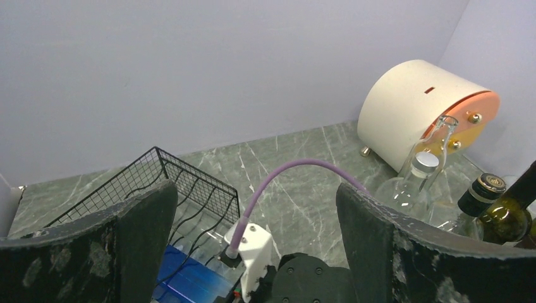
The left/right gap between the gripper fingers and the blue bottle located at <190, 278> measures 0.115m left.
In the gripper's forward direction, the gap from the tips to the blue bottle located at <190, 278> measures 0.035m.
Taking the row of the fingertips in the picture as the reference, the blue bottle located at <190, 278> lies below it.
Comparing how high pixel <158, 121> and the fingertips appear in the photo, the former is higher.
